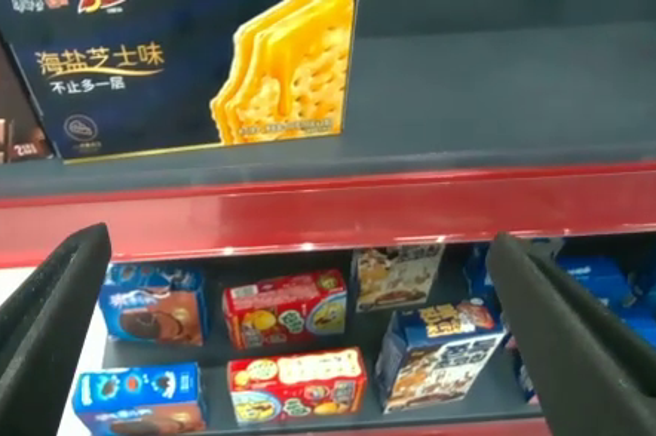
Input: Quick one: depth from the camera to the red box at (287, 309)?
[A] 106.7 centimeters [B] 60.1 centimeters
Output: [B]
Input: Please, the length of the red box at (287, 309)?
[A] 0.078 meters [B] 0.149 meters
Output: [B]
